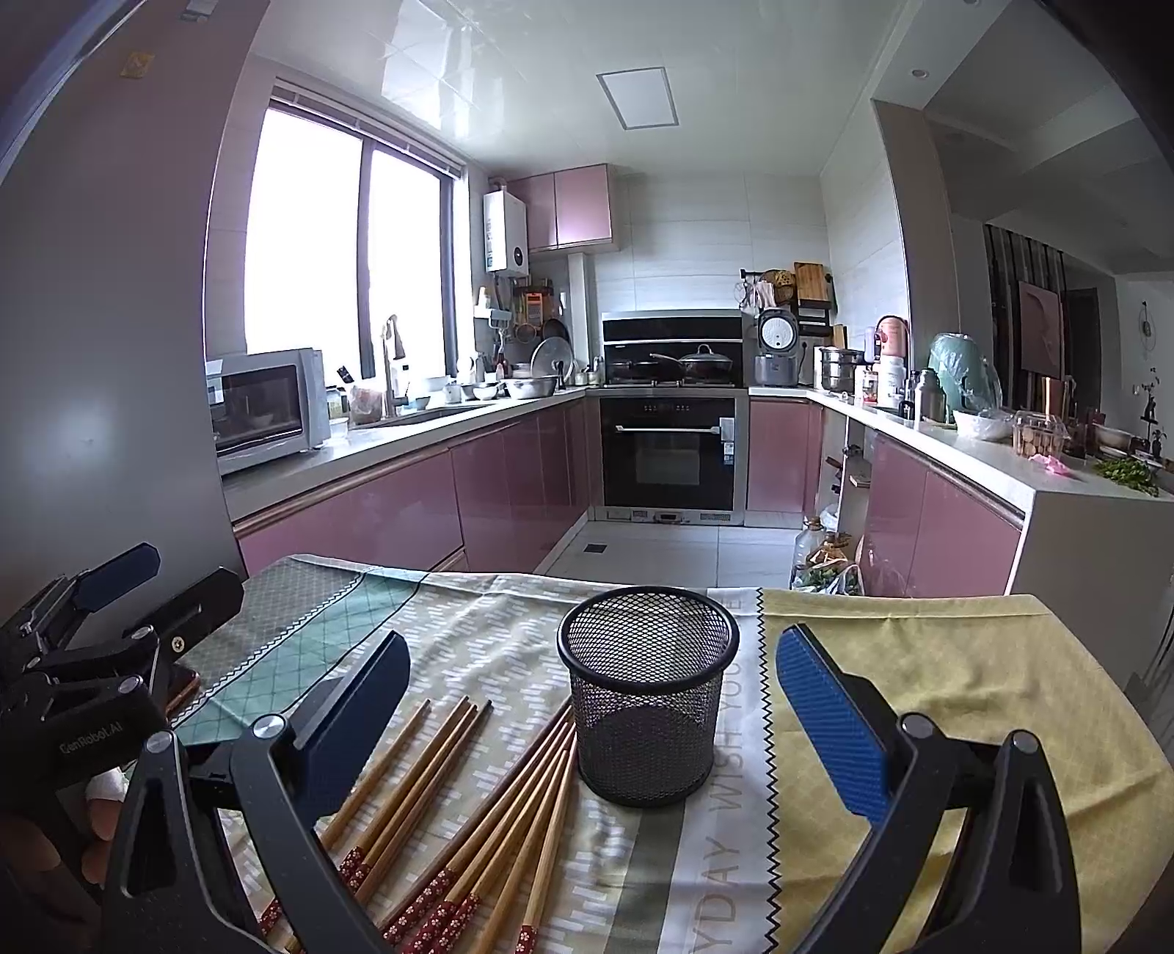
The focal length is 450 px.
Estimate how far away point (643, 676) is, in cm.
23.4
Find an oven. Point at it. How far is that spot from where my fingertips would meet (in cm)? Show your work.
Where the fingertips would meet: pixel (592, 632), depth ≈ 12.9 cm
Oven: pixel (670, 458), depth ≈ 248.0 cm
Forward = object depth − fingertip depth = 248.0 − 12.9 = 235.1 cm
Right of the fingertips ≈ 45.3 cm
Down from the fingertips ≈ -31.5 cm
Total distance = √(forward² + right² + down²) = √(235.1² + 45.3² + (-31.5)²) = 241.5 cm
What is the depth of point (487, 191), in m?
2.24
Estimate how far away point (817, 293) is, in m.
2.36
